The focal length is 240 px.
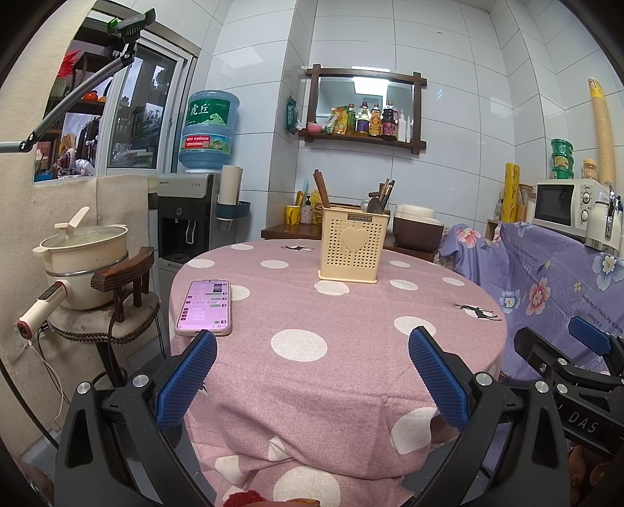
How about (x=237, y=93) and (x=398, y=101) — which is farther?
(x=398, y=101)

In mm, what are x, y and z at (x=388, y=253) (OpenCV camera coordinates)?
(277, -30, 847)

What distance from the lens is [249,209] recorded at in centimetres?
109.4

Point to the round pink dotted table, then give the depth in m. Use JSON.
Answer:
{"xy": [342, 335], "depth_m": 0.314}

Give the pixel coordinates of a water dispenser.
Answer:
(195,203)

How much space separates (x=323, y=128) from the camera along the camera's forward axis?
126.8cm

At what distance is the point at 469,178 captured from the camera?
3.952 feet

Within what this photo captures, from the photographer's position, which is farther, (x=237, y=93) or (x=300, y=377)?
(x=237, y=93)

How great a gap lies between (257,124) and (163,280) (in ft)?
2.99

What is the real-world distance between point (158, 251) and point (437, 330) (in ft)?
3.86

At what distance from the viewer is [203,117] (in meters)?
0.84

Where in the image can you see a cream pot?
(83, 256)

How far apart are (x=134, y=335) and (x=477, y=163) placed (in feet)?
5.99

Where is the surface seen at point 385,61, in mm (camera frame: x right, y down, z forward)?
(485, -1323, 1111)

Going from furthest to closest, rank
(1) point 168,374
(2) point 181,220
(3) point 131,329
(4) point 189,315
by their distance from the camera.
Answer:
(2) point 181,220, (3) point 131,329, (4) point 189,315, (1) point 168,374

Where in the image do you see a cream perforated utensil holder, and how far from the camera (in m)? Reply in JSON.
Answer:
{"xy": [354, 245], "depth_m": 0.501}

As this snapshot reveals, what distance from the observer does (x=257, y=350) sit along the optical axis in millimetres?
264

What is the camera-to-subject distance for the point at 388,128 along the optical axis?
1149 mm

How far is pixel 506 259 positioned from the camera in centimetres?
88.4

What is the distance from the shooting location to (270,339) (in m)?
0.29

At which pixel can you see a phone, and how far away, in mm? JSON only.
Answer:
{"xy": [204, 307], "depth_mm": 322}

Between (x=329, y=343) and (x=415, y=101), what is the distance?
1.51 m
